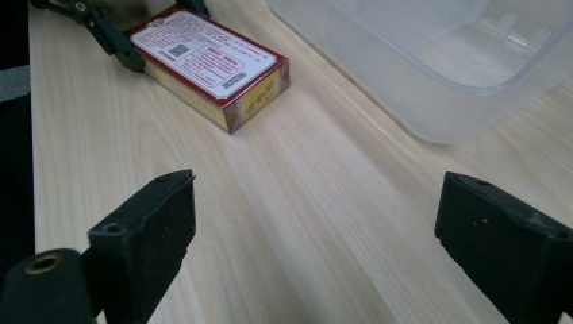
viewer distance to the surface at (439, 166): 166 mm
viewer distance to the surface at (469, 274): 80 mm
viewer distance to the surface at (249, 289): 134 mm
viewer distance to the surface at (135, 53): 200 mm
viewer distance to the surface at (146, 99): 210 mm
